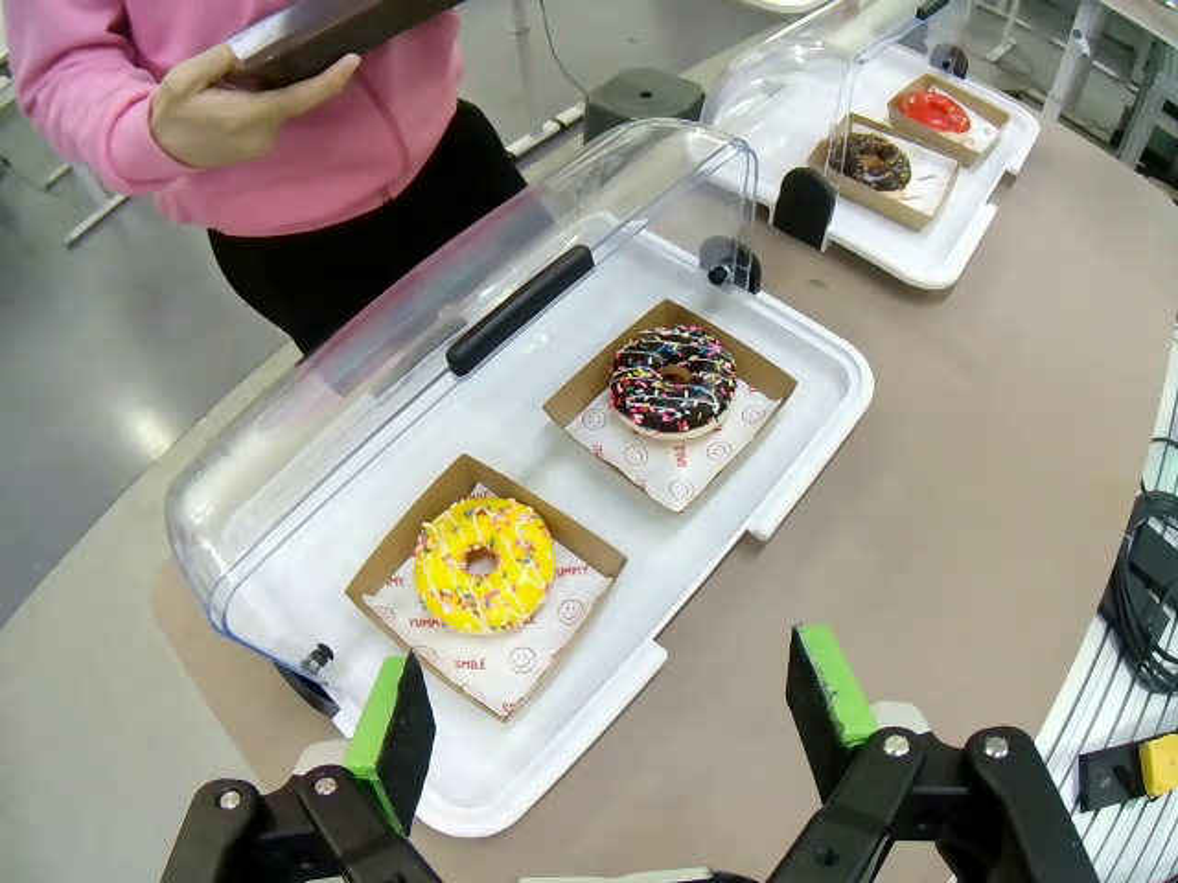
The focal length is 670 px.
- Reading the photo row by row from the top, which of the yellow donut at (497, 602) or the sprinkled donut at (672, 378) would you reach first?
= the sprinkled donut
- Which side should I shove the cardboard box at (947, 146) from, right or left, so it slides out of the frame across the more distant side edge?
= right
